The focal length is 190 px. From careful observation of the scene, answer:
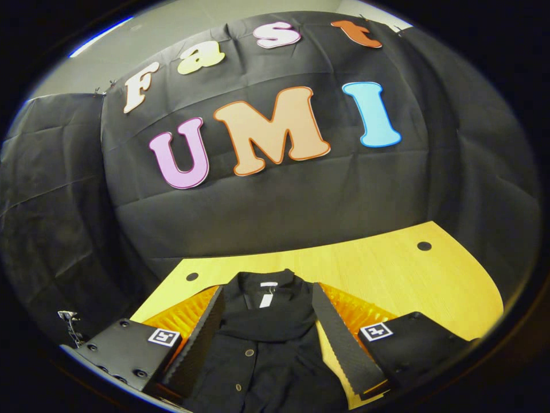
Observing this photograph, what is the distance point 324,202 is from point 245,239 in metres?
0.346

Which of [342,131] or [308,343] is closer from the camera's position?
[308,343]

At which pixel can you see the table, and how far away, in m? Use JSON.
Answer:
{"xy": [404, 275], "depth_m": 0.396}

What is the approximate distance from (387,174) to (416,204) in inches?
8.19

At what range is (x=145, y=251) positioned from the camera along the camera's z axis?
806 millimetres

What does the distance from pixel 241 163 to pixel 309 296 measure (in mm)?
522

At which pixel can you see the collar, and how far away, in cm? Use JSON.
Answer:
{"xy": [266, 289], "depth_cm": 47.3}

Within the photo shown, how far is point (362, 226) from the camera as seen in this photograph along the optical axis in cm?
69.1

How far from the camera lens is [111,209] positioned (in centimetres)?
73.9

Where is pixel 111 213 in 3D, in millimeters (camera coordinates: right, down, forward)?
(-879, 13, 737)

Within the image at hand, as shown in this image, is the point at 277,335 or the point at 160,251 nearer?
the point at 277,335

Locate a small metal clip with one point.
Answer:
(67, 317)

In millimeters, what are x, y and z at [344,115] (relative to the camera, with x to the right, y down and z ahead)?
(257, -378, 585)

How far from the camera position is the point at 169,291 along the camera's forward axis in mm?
513

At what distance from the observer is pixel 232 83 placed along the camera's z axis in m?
0.560

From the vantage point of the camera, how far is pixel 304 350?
0.251 metres

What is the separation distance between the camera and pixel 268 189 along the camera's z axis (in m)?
0.674

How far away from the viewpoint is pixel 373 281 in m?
0.413

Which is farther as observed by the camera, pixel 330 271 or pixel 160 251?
pixel 160 251

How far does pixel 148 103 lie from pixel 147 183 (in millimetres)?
438
